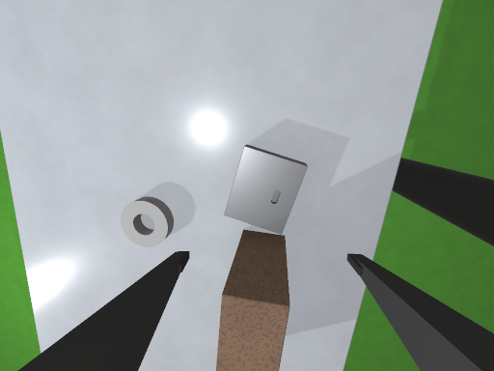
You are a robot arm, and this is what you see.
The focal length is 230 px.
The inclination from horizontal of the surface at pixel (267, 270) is 90 degrees.
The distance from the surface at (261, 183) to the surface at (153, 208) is 15.2 cm.
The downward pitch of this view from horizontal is 74 degrees.
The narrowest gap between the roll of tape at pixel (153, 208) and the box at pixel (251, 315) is 10.2 cm.
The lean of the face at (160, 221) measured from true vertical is 89 degrees.
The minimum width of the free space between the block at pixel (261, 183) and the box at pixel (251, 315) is 1.2 cm.
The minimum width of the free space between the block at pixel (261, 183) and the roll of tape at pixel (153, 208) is 8.3 cm.
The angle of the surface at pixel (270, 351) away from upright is 90 degrees.
